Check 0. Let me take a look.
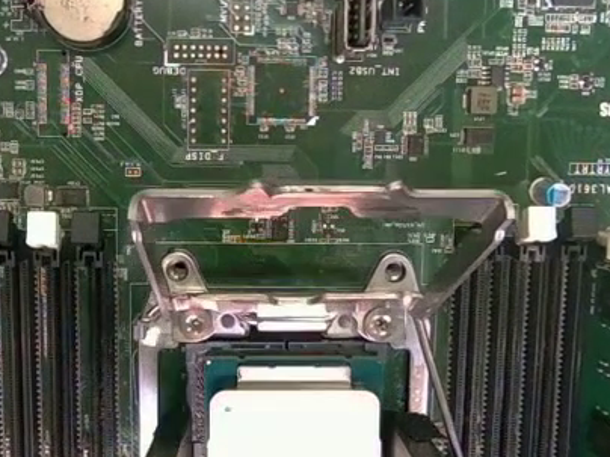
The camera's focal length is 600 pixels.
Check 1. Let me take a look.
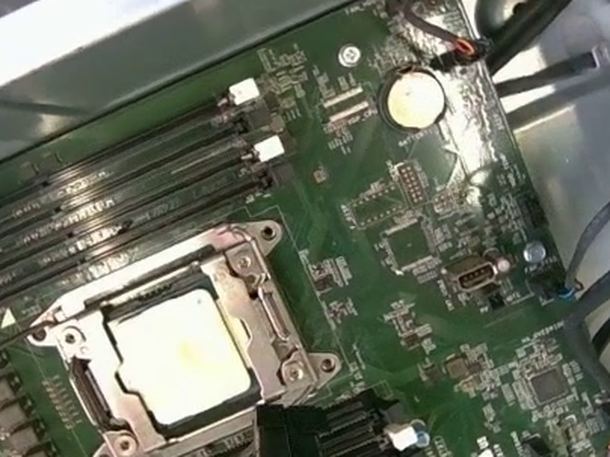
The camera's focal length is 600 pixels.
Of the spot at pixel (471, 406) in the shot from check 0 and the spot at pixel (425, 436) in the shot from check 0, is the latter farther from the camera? no
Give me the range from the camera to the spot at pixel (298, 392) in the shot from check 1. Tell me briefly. About 230 millimetres from the camera.
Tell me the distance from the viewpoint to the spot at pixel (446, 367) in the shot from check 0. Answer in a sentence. That's 165 millimetres.
